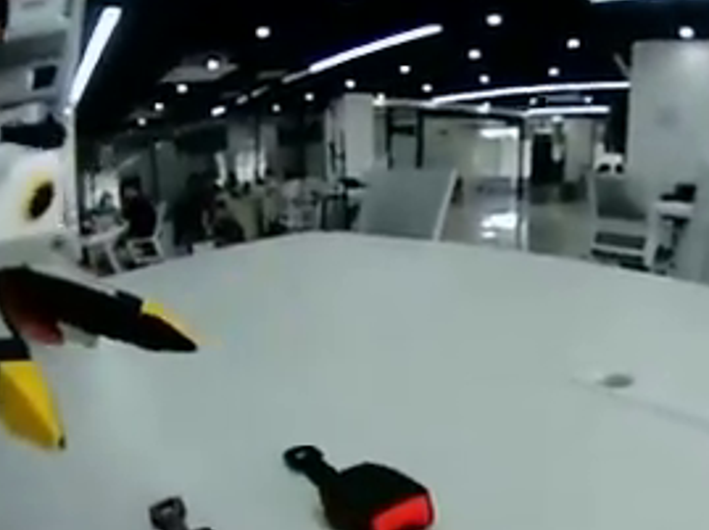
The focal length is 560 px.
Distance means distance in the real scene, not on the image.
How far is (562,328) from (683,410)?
0.905 ft

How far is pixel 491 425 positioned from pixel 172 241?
245.10 inches

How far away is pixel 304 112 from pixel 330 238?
5485 mm

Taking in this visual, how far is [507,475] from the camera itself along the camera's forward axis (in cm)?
37.3

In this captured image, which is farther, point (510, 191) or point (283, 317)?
point (510, 191)

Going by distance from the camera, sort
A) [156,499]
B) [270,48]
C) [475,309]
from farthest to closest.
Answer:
[270,48] > [475,309] > [156,499]

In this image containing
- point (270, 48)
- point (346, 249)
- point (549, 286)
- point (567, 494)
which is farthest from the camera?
point (270, 48)

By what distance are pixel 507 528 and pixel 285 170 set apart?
6.753 m

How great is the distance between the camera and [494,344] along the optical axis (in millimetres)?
667

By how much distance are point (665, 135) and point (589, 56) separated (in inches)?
69.70

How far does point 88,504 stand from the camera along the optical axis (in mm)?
396

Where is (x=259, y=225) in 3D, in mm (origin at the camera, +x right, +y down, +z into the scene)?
(-1083, -477, 6309)

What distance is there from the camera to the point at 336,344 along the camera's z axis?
727 mm

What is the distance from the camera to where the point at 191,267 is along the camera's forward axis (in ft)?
5.105

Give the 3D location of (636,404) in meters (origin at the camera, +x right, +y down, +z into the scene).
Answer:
(0.264, 0.126, 0.465)

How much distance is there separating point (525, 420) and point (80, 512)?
15.48 inches

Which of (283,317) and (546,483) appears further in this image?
(283,317)

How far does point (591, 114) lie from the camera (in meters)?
5.752

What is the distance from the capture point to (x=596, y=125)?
5.625 m

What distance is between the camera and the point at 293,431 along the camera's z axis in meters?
0.484

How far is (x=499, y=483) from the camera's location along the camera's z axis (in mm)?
362

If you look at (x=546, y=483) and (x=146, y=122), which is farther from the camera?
(x=146, y=122)

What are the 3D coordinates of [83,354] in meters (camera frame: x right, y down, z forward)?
(-0.449, 0.109, 0.831)
